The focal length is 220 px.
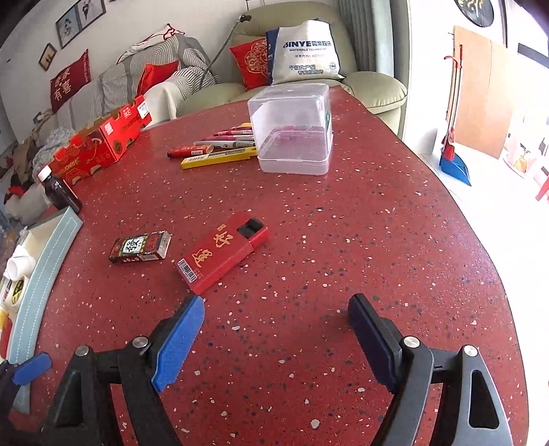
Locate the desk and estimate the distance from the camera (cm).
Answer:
(345, 243), 15.0 cm

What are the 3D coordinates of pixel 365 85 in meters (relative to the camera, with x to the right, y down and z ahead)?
(0.352, -0.548, 0.706)

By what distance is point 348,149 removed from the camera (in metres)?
0.236

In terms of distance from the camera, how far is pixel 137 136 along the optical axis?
0.459 metres

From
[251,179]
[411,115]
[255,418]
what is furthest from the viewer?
[411,115]

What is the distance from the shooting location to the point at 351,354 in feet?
0.324

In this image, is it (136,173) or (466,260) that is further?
(136,173)

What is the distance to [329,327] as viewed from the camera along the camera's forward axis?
112 millimetres

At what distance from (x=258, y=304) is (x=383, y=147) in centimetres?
21.9

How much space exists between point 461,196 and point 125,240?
4.377 feet

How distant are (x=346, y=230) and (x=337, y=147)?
127 millimetres

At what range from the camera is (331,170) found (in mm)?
211

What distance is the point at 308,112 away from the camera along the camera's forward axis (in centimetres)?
17.0

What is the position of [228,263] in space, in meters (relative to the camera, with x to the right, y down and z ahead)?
(-0.030, 0.026, 0.143)

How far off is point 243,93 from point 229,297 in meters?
0.996

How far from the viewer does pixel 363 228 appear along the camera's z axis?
6.12 inches

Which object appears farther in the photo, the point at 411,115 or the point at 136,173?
the point at 411,115

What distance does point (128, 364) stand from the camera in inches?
2.08
